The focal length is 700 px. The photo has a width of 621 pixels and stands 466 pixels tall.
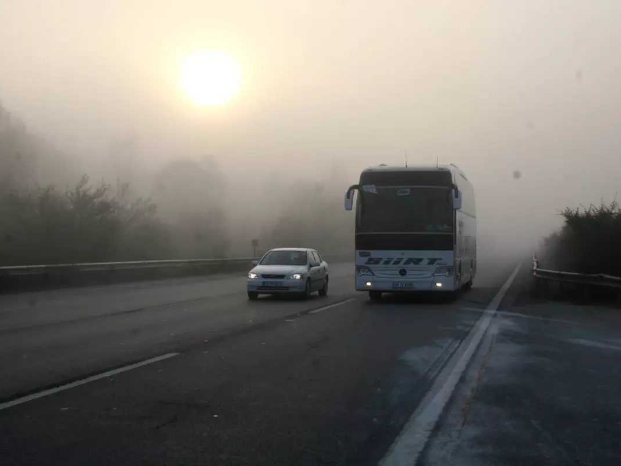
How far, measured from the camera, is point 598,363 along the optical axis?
9906 mm

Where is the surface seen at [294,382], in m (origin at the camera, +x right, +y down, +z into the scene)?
(-0.18, 1.74, 8.11)

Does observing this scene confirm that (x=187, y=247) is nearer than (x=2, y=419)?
No

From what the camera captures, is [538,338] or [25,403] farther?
[538,338]

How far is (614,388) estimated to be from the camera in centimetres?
814

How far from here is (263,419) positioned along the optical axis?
6.38 metres

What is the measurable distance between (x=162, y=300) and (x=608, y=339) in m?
12.4

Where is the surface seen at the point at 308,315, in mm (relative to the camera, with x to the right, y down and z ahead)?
(-41, 1915, 16252)

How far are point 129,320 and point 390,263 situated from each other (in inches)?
301

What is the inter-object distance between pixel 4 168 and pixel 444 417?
4921 centimetres

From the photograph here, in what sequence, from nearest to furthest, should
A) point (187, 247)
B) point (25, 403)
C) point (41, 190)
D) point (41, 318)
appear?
point (25, 403) → point (41, 318) → point (41, 190) → point (187, 247)

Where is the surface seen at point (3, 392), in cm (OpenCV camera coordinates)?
(-327, 169, 737)

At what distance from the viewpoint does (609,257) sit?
80.5 ft

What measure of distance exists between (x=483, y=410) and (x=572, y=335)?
6.89 m

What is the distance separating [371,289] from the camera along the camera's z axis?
64.1 ft

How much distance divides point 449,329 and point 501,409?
269 inches

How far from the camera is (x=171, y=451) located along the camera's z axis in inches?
211

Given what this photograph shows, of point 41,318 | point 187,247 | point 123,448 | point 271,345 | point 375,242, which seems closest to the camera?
point 123,448

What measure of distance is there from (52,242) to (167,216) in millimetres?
19611

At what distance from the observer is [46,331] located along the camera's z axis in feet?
42.1

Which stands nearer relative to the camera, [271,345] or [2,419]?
[2,419]

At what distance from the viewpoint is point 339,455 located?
531cm

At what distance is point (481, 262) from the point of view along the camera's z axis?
69.5 m
